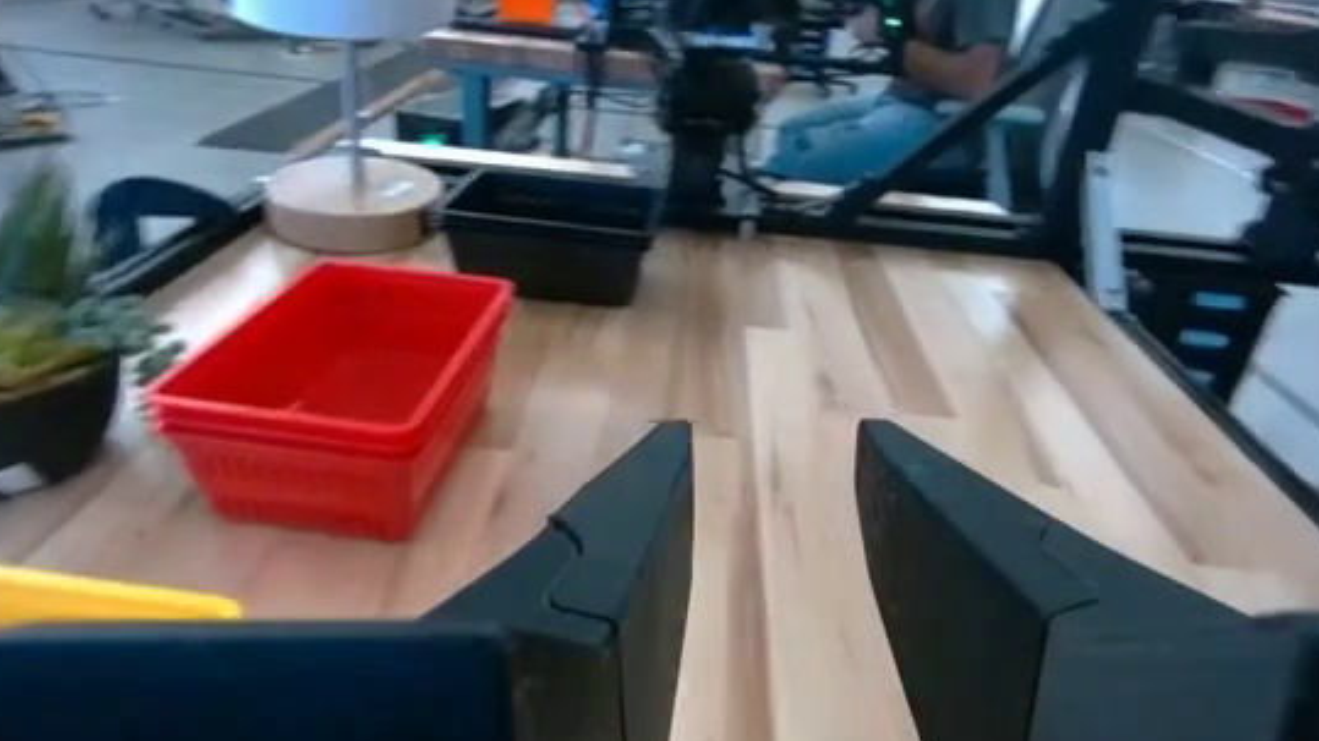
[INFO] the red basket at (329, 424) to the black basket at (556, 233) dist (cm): 26.6
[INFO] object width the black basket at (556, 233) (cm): 15.1
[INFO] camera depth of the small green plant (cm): 33.7
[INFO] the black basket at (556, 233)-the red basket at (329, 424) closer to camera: red basket
